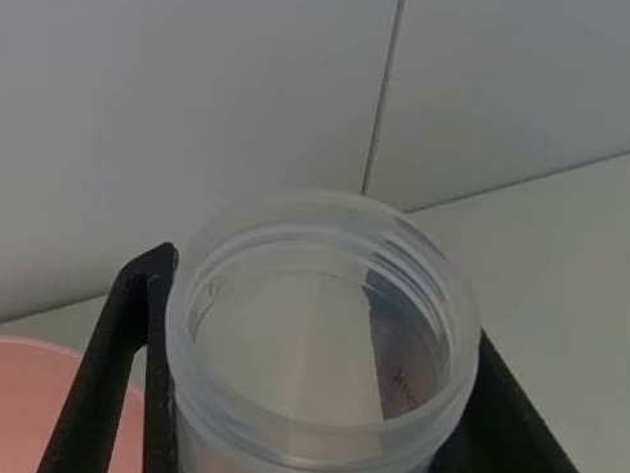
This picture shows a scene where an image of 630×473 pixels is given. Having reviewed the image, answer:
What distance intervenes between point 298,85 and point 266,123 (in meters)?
0.02

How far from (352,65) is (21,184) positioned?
145mm

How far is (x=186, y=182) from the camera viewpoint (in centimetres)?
35.9

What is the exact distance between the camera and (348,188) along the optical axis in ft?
1.34

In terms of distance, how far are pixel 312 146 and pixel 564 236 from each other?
0.15 m

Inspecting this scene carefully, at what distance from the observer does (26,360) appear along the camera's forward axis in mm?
269

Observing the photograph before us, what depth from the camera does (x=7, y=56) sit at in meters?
0.28

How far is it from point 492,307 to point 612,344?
0.180 feet

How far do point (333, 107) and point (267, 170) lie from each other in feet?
0.13

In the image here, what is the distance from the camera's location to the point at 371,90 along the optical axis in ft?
1.22

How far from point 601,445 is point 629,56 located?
0.19 metres

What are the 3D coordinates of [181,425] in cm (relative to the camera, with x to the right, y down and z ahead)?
(-1.5, 2.1, 9.2)

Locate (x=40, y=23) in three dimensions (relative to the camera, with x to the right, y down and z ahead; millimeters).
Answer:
(-94, -72, 278)

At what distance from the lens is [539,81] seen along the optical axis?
419mm

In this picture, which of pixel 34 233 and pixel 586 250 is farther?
pixel 586 250

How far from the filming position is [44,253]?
0.35 metres

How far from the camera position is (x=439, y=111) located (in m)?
0.40

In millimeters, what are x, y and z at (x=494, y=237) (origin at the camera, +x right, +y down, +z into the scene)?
(88, 2, 435)

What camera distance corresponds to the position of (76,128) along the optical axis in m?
0.31
